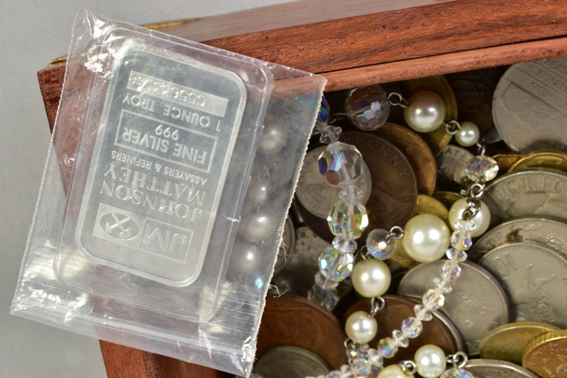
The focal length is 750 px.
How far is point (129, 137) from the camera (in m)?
0.157
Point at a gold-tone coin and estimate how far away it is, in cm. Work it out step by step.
Location: (450, 107)
Edges: (430, 76), (442, 150)
Span in pixels = sqrt((442 - 430)^2 + (150 - 76)^2) = 75 px
Actual span ≈ 1.9 cm
Depth = focal length * actual span / span in pixels = 750 * 1.9 / 75 = 19.0 cm
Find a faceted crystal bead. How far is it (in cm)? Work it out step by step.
Location: (340, 164)
Edges: (323, 151), (359, 177)
Span in pixels = sqrt((359 - 323)^2 + (177 - 151)^2) = 44 px
Actual span ≈ 1.0 cm
Depth = focal length * actual span / span in pixels = 750 * 1.0 / 44 = 17.0 cm
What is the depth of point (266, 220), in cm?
16.1
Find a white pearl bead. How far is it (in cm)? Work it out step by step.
Location: (426, 238)
Edges: (416, 260), (435, 216)
Span in pixels = sqrt((435 - 416)^2 + (260 - 216)^2) = 48 px
Actual span ≈ 1.2 cm
Depth = focal length * actual span / span in pixels = 750 * 1.2 / 48 = 18.8 cm
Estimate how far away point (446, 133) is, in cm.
19.1
